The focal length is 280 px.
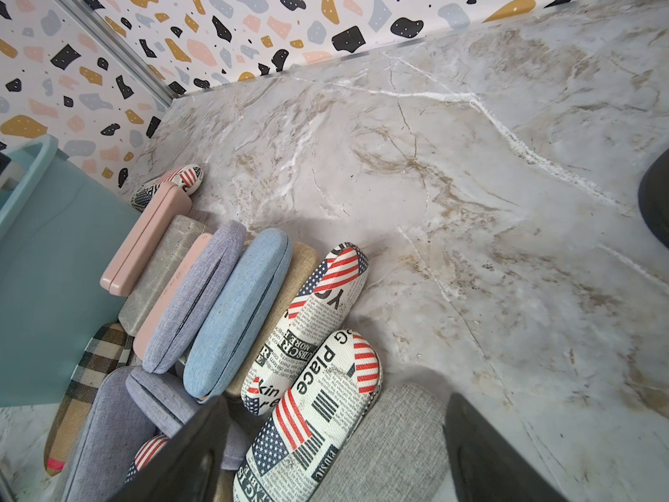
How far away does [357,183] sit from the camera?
0.340m

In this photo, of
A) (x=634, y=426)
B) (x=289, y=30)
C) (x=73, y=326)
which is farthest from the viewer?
(x=289, y=30)

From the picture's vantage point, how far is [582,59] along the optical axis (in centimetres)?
28.0

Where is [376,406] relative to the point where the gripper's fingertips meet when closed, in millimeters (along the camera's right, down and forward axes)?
(30, 57, 113)

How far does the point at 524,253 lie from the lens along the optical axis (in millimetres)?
234

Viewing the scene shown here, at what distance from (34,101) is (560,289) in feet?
2.869

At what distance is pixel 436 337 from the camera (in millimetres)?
237

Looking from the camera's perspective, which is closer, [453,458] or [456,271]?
[453,458]

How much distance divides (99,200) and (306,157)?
293mm

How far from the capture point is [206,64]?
0.612 meters

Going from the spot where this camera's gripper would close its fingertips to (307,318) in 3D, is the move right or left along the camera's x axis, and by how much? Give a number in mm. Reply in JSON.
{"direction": "left", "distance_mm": 23}

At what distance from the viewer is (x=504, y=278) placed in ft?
0.763

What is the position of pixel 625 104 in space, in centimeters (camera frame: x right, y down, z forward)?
(25.7, -12.1, 24.6)

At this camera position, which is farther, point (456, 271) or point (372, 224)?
point (372, 224)

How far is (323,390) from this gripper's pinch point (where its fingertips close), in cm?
13.8

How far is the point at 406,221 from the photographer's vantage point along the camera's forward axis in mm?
292

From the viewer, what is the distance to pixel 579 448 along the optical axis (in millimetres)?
177

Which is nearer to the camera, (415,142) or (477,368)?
(477,368)

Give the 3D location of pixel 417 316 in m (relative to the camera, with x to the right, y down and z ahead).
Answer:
(0.074, 0.054, 0.250)

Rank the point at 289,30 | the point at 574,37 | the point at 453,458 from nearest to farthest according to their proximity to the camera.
the point at 453,458, the point at 574,37, the point at 289,30

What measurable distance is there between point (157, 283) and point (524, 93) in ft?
1.582

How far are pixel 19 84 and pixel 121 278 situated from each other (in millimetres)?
471

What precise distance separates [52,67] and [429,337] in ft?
2.691

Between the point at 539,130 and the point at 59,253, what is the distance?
0.560 m

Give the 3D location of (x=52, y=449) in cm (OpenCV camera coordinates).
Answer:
(-32.6, 21.4, 32.8)

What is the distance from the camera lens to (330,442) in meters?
0.213

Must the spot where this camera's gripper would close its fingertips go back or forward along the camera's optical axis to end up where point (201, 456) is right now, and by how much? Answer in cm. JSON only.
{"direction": "back", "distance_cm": 1.7}
